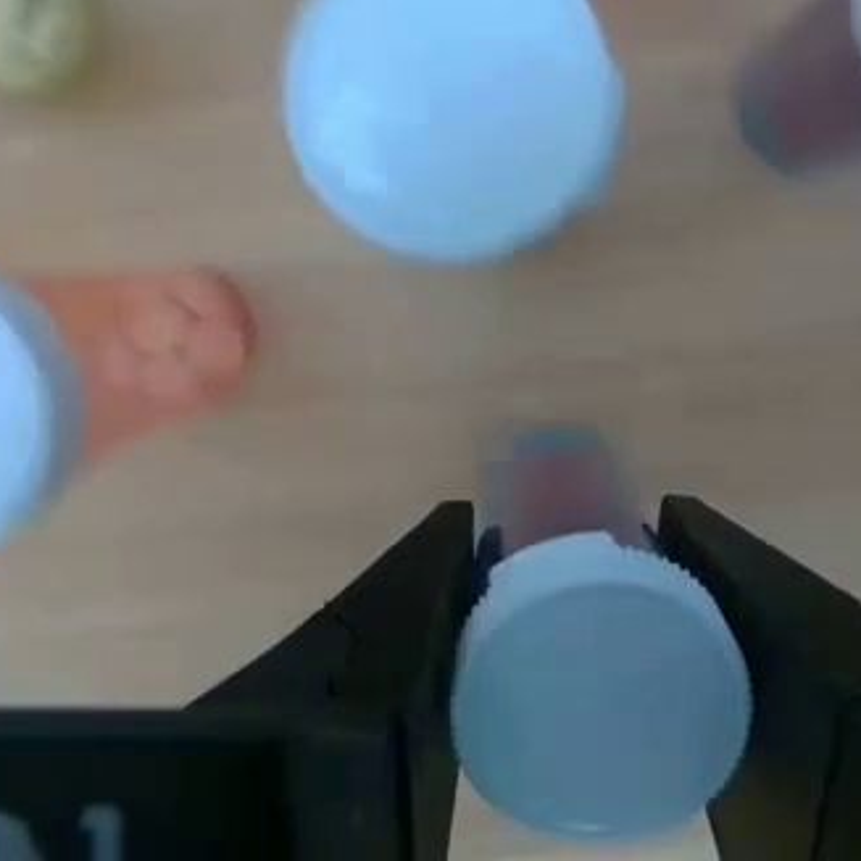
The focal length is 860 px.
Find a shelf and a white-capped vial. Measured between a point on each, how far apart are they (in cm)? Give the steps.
Shelf: pixel (367, 388), depth ≈ 12.9 cm
White-capped vial: pixel (601, 678), depth ≈ 7.3 cm
Offset across the image ≈ 3.7 cm
Depth offset = 12.9 - 7.3 = 5.6 cm
Distance = sqrt(offset across the image^2 + depth offset^2) = sqrt(3.7^2 + 5.6^2) = 6.7 cm
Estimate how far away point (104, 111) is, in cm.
12.6
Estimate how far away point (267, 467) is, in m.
0.132
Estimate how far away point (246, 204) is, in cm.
12.7
